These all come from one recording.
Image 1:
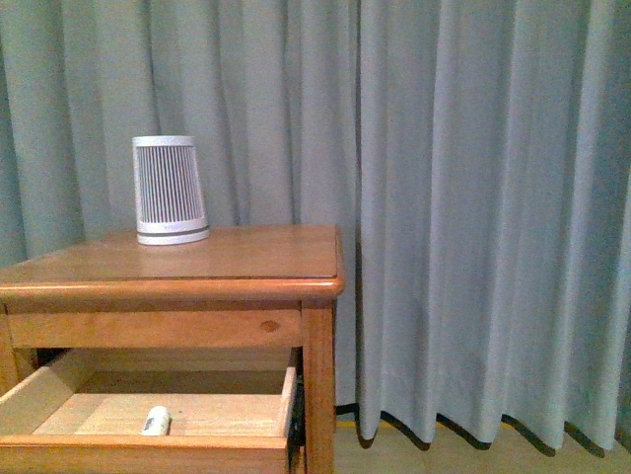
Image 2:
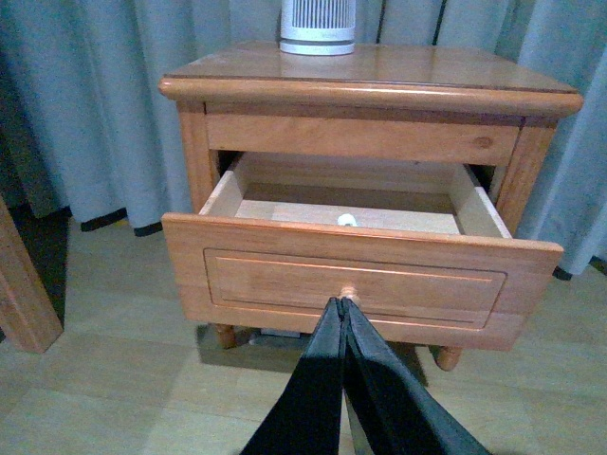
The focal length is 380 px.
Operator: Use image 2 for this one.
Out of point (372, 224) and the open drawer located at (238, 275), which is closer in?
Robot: That's the open drawer located at (238, 275).
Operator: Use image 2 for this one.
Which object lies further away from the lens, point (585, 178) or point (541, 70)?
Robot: Point (585, 178) is the farther one.
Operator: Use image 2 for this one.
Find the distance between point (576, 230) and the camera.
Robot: 88.0 cm, roughly.
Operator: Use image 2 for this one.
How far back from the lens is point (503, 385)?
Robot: 66.4 cm, roughly.
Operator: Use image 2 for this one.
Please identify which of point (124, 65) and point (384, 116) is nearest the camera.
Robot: That's point (384, 116).
